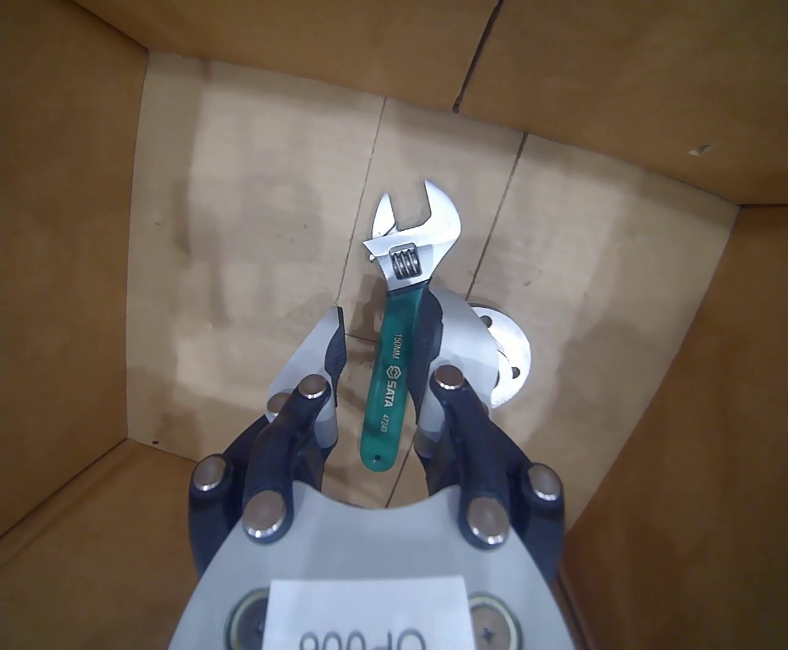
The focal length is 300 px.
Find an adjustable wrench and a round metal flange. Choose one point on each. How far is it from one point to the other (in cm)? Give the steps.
Adjustable wrench: pixel (394, 346), depth ≈ 13.7 cm
Round metal flange: pixel (511, 358), depth ≈ 14.2 cm
Offset in the image plane ≈ 5.8 cm
Depth offset = 14.2 − 13.7 = 0.5 cm
Distance = √(offset in the image plane² + depth offset²) = √(5.8² + 0.5²) = 5.8 cm
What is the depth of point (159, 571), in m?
0.127
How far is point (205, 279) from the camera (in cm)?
15.4
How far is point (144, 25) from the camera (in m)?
0.102
